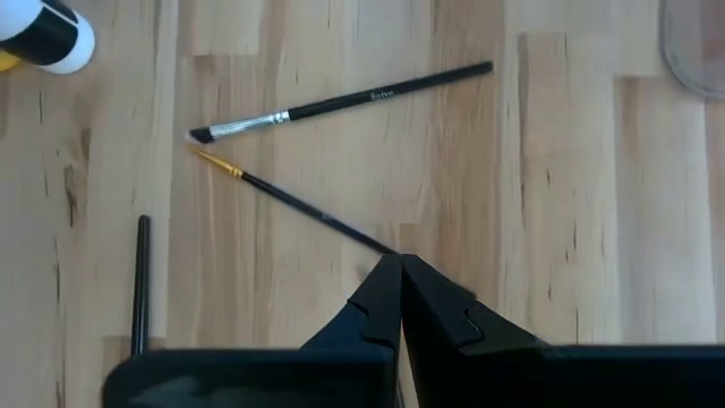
- How much distance separates the camera from pixel <501, 121>? Roughly is fine. Spell it out.
- eighteen centimetres
- Checking: how far is pixel <476, 206> from my camera right now? Roughly is fine. Spell it out.
- eighteen centimetres
- what is distance of pixel <505, 66> to the camera
Roughly is fine. Spell it out.
- eighteen centimetres
- What's the distance from my viewpoint to pixel <438, 19>? Roughly is fine. Spell it out.
- nineteen centimetres
- In this picture, how far from the camera is pixel <120, 222>? Roughly is fine. Spell it out.
- eighteen centimetres
- Give me the depth of pixel <151, 128>. Roughly is fine. Spell it out.
- nineteen centimetres
